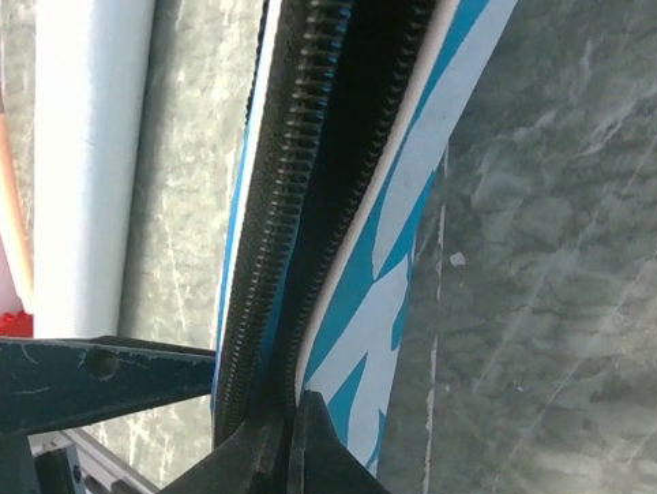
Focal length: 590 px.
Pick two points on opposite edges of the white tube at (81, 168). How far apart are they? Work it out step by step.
True span ≈ 6.5 cm
Endpoints: (35, 168), (134, 169)
Apparent span = √((134 - 35)² + (169 - 168)²) = 99 px
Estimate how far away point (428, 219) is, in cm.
26.0
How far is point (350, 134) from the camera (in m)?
0.086
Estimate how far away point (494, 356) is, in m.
0.254
